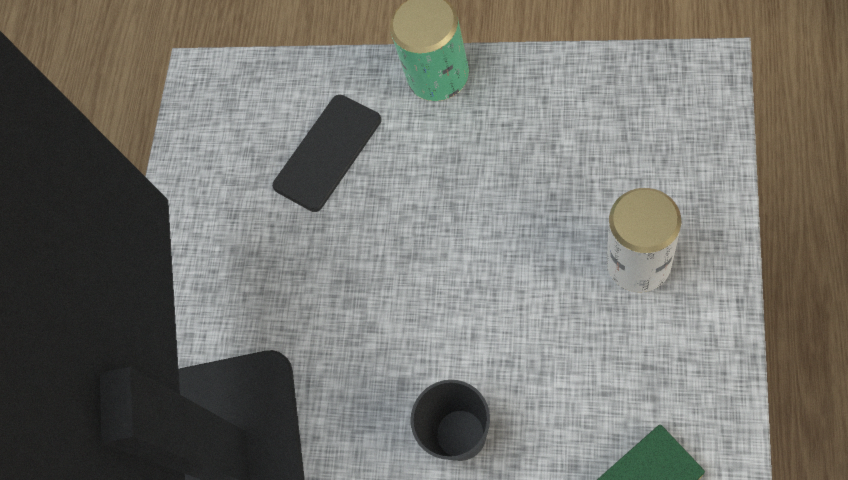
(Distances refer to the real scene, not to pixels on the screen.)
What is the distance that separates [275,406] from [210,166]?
1.013 ft

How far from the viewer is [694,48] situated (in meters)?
1.074

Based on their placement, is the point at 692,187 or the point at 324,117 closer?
the point at 692,187

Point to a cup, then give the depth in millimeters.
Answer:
(450, 420), 956 millimeters

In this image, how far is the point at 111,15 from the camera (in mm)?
2186

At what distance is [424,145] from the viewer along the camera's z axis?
1.083 meters

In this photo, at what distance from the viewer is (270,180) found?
1.098 m

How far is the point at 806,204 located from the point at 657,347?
0.946m

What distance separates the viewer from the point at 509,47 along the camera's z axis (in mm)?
1113

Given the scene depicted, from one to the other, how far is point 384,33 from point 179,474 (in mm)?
1370

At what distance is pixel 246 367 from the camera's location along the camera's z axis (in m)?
1.006

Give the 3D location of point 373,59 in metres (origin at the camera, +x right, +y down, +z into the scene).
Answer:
(-0.061, -0.217, 1.138)

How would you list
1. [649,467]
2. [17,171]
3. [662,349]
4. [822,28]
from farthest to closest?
[822,28], [662,349], [649,467], [17,171]

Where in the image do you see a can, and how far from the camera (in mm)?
(642, 239), 871 mm

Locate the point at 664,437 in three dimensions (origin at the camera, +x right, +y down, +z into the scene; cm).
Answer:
(22.8, 18.7, 89.7)

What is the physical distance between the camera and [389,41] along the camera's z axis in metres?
2.036

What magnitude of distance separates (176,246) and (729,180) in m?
0.619

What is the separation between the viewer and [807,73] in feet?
6.075

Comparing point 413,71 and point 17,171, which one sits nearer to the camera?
point 17,171
